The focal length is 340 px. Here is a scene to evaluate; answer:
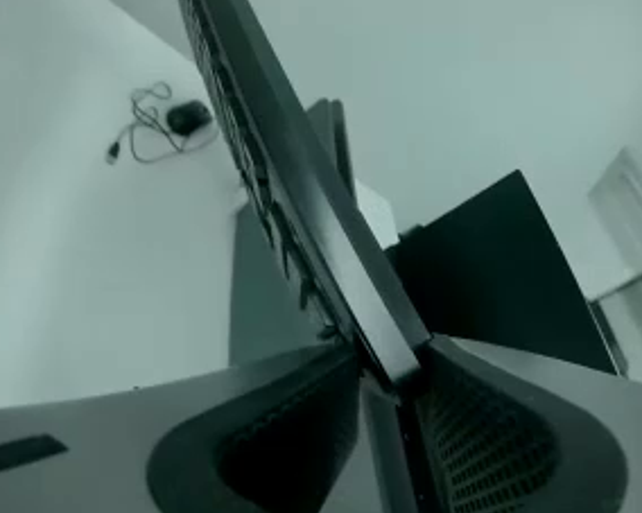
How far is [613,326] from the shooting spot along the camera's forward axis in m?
2.322

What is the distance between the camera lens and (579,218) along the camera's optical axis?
259.4 cm

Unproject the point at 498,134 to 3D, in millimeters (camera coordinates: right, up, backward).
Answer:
(1039, 696, -1738)

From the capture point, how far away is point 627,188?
218.7 centimetres

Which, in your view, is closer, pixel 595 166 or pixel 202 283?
pixel 202 283

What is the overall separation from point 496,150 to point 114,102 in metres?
2.007

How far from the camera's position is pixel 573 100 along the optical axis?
152.1 cm

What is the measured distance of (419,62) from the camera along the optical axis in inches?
50.65

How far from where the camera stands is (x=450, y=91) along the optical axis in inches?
56.67

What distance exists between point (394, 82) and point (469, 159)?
2.699 ft

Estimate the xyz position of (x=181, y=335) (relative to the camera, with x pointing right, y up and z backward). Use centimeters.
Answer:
(-19.3, -11.3, -48.9)

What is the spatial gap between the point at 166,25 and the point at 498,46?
1.371 m

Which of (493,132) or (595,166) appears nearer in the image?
(493,132)

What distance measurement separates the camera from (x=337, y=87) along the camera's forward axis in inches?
54.12

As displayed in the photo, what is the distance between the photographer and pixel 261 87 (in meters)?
0.116

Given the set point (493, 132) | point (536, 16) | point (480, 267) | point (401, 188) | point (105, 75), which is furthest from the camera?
point (401, 188)

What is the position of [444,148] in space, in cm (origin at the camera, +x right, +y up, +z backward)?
(69.9, 61.1, -180.1)

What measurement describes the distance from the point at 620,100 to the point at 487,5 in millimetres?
1393

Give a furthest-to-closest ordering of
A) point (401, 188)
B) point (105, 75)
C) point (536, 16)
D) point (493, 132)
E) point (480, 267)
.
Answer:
point (401, 188)
point (493, 132)
point (536, 16)
point (105, 75)
point (480, 267)

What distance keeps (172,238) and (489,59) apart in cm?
152.7

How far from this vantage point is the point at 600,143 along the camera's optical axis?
1890 mm

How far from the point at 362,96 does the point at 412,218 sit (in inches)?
49.31
